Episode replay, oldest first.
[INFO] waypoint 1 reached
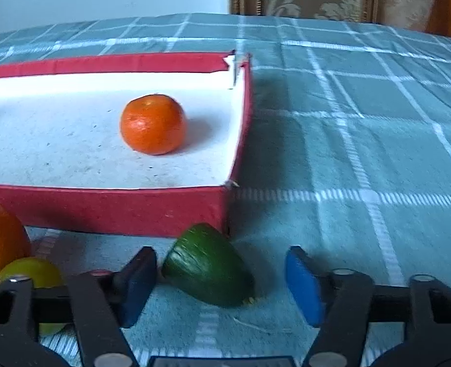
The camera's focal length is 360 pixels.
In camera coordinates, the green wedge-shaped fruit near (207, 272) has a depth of 0.142 m.
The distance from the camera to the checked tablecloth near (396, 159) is 0.240 m.
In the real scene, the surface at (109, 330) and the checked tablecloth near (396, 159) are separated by 0.229 m, point to point.
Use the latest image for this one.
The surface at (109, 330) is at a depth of 0.068 m.
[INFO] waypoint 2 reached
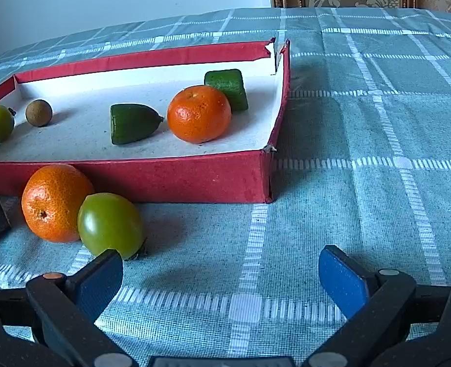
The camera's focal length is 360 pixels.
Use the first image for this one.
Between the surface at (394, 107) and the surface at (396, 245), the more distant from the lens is the surface at (394, 107).
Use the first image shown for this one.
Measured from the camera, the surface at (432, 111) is 0.302 m away.
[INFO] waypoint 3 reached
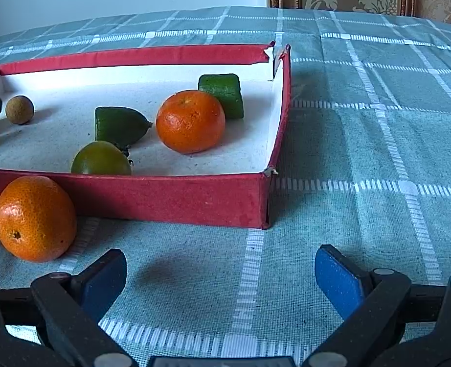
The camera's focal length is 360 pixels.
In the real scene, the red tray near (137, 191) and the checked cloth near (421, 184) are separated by 0.164 m, point to point.
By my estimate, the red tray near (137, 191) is 0.172 m from the camera.
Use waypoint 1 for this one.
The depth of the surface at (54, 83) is 0.319 m.
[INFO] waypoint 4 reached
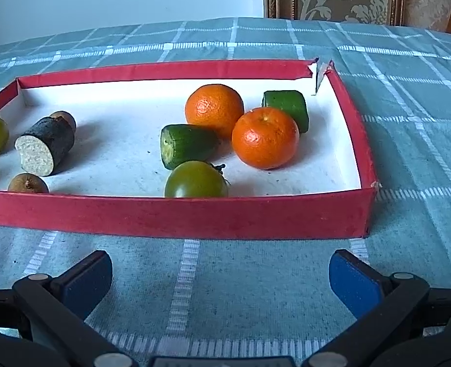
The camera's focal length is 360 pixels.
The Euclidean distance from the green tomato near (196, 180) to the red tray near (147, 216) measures 0.032 m.
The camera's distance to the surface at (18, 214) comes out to 0.194 m.
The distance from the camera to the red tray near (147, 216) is 0.184 m.
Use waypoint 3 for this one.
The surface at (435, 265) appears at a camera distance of 0.154 m.
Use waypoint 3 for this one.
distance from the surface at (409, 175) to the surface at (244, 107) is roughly 0.136 m
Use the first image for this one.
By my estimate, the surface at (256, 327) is 0.142 m from the camera.
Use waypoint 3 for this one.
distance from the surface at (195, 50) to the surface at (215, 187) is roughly 0.193 m
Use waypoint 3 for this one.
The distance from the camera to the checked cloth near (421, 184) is 0.201 m.
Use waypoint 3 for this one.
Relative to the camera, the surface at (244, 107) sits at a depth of 0.282 m.
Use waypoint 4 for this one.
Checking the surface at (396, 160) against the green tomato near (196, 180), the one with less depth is the green tomato near (196, 180).
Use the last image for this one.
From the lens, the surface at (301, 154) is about 0.255 m away.
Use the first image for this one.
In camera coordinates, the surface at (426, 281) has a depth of 0.083 m.
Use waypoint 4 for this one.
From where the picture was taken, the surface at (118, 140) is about 0.279 m away.
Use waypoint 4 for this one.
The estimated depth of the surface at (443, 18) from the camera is 0.925 m.
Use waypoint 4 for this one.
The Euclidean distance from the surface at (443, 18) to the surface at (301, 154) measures 1.053 m.
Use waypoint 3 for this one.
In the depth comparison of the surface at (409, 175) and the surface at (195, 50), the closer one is the surface at (409, 175).
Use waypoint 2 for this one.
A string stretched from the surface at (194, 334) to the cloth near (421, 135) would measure 0.202 m.
